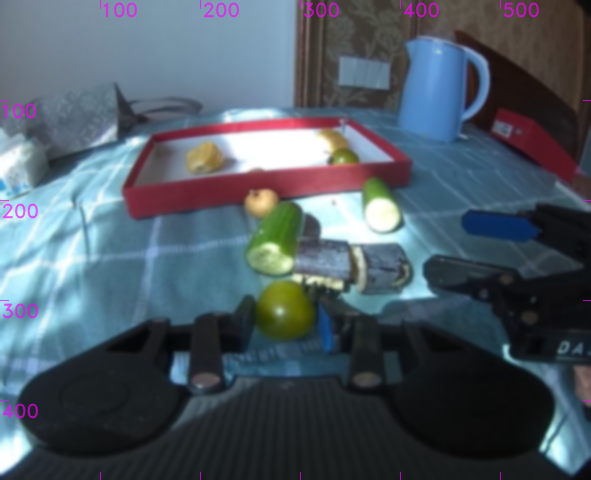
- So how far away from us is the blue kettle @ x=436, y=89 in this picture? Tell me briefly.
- The camera is 0.458 m from the blue kettle @ x=436, y=89.
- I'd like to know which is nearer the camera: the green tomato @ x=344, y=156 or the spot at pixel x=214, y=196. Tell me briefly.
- That's the spot at pixel x=214, y=196.
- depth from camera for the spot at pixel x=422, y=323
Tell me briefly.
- The camera is 0.091 m from the spot at pixel x=422, y=323.
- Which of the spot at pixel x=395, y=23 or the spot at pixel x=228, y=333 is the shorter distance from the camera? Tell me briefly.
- The nearer one is the spot at pixel x=228, y=333.
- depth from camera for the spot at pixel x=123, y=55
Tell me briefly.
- The depth is 0.537 m.
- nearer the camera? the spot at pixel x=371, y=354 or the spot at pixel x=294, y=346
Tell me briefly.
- Looks like the spot at pixel x=371, y=354.
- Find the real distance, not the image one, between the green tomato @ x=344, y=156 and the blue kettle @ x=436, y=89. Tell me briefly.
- 0.368 m
